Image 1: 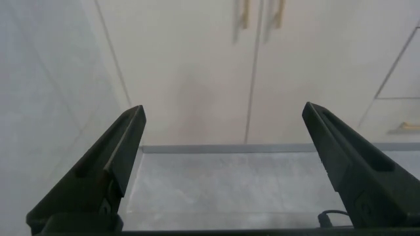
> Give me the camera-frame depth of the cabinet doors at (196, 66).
23.4 in.
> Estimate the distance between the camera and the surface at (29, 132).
14.5 in.
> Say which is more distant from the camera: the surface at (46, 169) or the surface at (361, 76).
The surface at (361, 76).
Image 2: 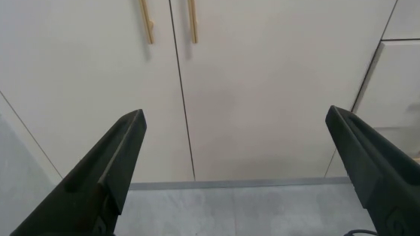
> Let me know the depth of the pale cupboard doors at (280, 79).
19.9 in.
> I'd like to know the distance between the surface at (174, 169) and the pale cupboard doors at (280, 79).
14.8 in.
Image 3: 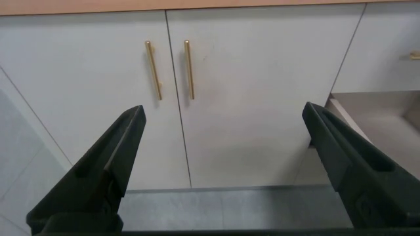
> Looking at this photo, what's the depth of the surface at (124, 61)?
18.1 in.
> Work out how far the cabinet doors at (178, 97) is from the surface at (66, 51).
10.0 in.
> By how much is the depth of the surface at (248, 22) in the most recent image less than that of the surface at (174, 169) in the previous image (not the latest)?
10.5 in.
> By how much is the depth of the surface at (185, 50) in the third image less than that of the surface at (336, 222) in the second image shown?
10.8 in.
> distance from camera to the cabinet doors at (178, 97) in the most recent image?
20.8 in.
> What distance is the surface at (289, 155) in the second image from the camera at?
25.7 in.
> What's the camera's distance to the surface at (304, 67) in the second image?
19.2 in.
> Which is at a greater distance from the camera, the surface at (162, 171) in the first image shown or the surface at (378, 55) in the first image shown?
The surface at (162, 171) in the first image shown.
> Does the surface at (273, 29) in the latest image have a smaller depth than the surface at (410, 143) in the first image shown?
Yep.
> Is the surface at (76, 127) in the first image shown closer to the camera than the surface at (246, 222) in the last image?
Yep.
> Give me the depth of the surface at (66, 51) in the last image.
17.4 in.
